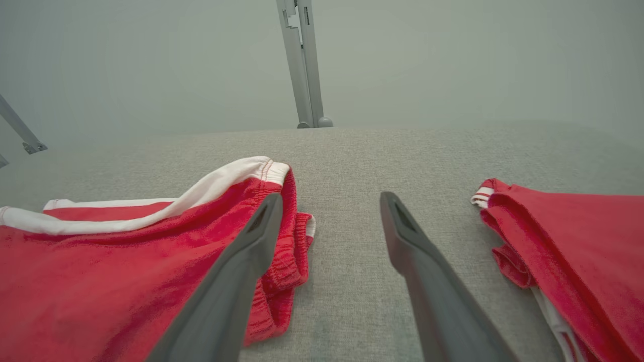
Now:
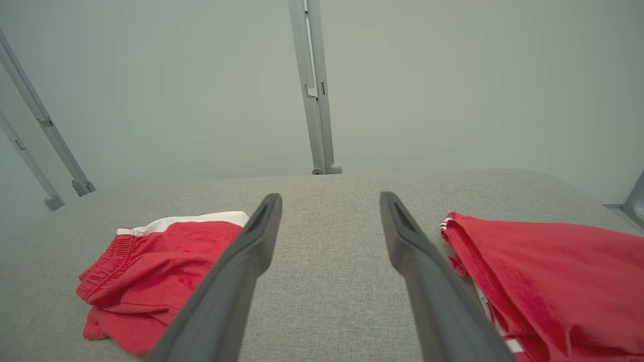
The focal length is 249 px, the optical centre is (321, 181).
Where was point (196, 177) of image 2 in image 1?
[162, 136]
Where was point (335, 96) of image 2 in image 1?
[323, 28]
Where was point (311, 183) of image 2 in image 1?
[290, 140]
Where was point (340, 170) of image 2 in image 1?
[330, 123]
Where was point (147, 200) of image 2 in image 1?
[78, 165]
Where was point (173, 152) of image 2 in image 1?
[130, 105]
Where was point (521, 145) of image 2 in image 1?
[546, 93]
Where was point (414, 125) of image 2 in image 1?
[421, 67]
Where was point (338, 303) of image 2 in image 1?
[322, 330]
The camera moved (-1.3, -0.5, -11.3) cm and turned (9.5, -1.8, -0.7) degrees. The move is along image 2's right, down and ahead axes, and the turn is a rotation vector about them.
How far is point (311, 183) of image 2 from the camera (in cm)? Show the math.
Same point in image 1: (290, 140)
Lens distortion: small
Without the rotation = (290, 140) rotated by (-9.5, 1.8, 0.7) degrees = (299, 181)
Parallax in x = 299 - 311 = -12 px
Pixels from centre = 299 - 321 = -22 px
Depth = (focal length · move right - pixels from centre · move ahead) / parallax = (249 · (-1.3) - (-22) · (-11.3)) / (-12) = (-323.7 - 248.6) / (-12) = -572.3 / (-12) = 47.7 cm
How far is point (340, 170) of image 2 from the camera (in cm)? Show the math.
Same point in image 1: (330, 123)
Lens distortion: small
Without the rotation = (330, 123) rotated by (-9.5, 1.8, 0.7) degrees = (338, 165)
Parallax in y = 165 - 170 = -5 px, too small to triangulate
Estimated depth ≈ 82.8 cm
